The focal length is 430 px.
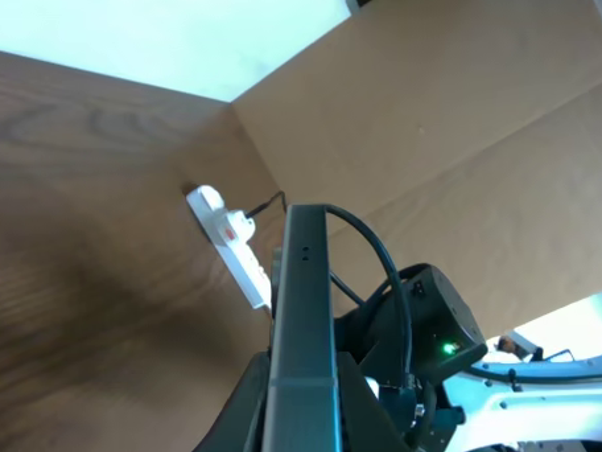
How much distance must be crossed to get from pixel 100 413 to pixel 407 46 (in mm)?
900

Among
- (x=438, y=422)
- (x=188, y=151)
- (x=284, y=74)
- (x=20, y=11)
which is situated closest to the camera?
(x=438, y=422)

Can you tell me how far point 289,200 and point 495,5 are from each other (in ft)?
2.04

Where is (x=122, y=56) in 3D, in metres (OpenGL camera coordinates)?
(-0.263, 0.250, -0.638)

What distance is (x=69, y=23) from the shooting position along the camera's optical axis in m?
0.51

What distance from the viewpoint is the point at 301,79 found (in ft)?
3.38

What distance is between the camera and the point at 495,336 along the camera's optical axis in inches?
38.01

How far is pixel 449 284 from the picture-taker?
296mm

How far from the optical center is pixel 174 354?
0.48 metres

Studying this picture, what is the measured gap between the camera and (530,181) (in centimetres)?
90.4

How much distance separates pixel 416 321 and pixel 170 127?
0.63 meters

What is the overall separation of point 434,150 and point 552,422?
723 millimetres

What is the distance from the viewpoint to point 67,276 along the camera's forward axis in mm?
411

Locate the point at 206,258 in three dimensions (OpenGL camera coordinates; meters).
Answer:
(-0.140, -0.048, -0.644)

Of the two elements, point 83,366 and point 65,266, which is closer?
point 83,366

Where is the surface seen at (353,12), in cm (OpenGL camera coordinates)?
(12.0, 48.7, -97.1)

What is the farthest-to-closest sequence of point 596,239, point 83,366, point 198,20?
point 596,239, point 198,20, point 83,366

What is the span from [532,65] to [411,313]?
2.746ft

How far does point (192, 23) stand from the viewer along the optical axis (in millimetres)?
659

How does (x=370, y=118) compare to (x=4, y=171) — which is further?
(x=370, y=118)

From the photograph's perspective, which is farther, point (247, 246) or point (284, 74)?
point (284, 74)

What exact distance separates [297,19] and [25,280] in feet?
2.30

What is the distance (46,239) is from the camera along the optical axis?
0.41 m
